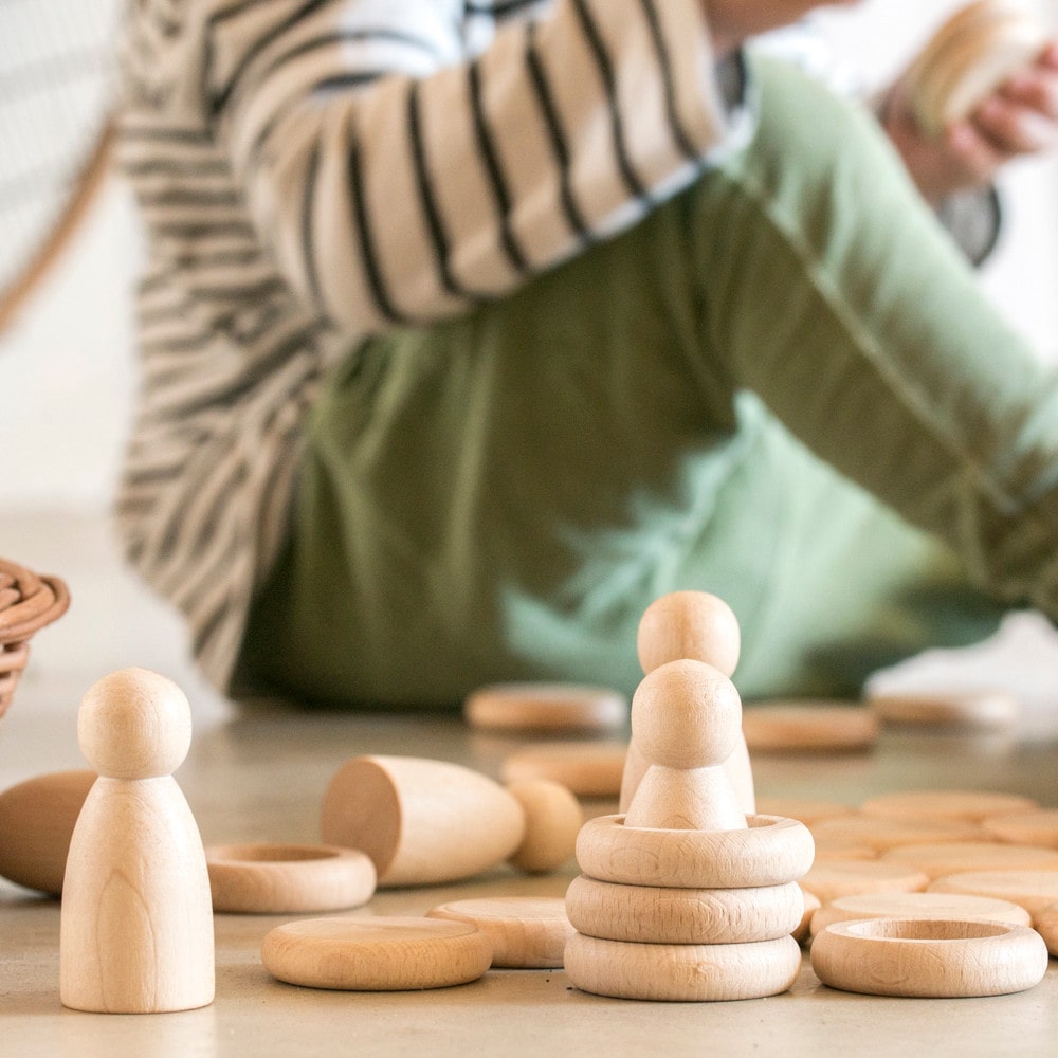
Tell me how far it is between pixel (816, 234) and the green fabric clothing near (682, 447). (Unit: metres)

Close to 0.111m.

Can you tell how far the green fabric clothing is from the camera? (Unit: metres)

Its depth is about 0.916m.

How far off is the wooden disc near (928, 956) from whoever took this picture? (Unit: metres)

Depth: 0.506m.

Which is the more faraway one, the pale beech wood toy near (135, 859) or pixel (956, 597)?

The farther one is pixel (956, 597).

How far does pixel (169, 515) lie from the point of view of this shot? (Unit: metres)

I'd say 1.077m.

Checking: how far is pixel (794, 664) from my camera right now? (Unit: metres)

Roughly 1.105m.

